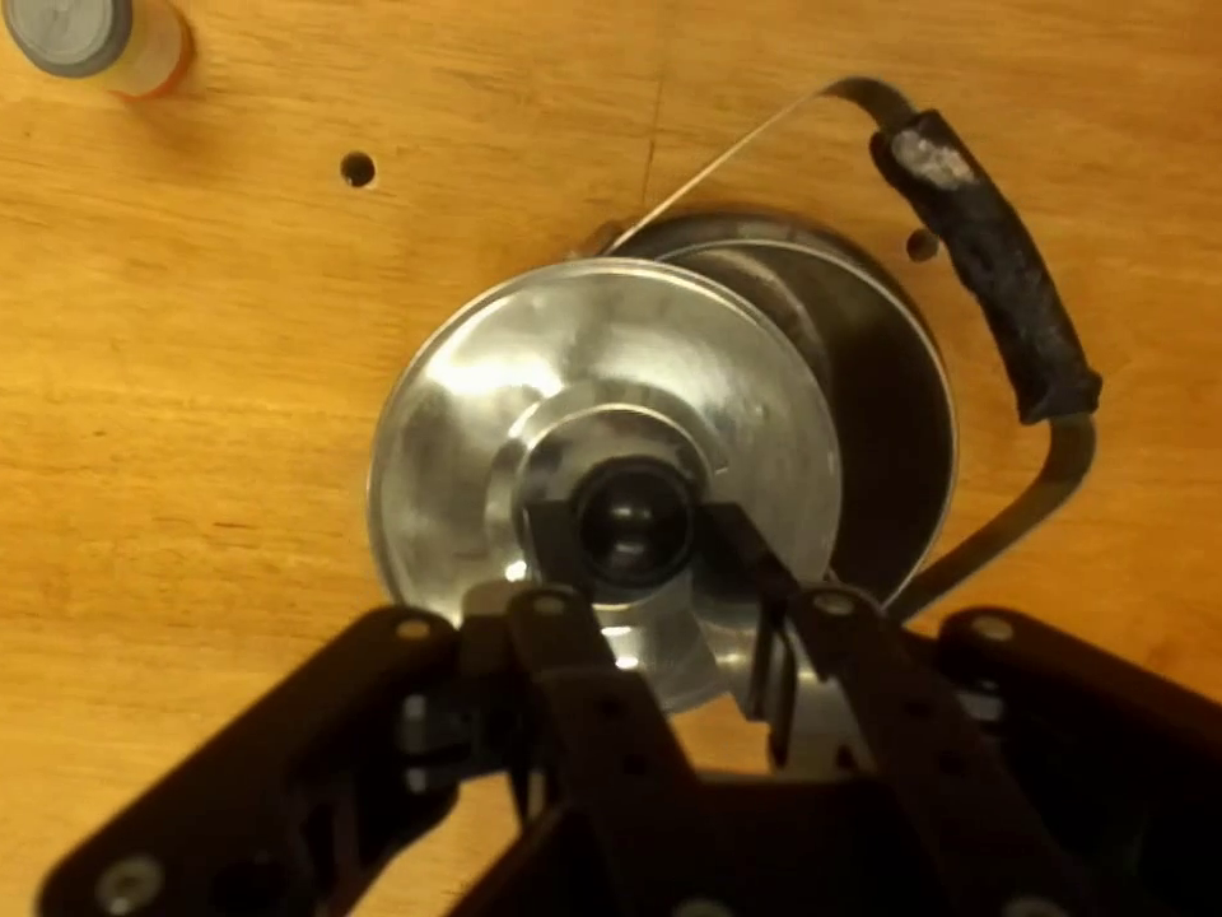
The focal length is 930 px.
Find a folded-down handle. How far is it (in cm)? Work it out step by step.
Position in the image: (985, 263)
Endpoints: (907, 120), (1075, 415)
Size in the image = √((1075 - 907)² + (415 - 120)²) = 339 px
True size ≈ 7.3 cm
Distance from the camera = focal length × true size / size in the image = 930 × 7.3 / 339 = 20.0 cm
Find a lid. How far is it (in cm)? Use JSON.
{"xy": [471, 420], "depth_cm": 17.5}
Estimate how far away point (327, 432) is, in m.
0.27
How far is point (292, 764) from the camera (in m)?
0.10
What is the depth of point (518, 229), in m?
0.26
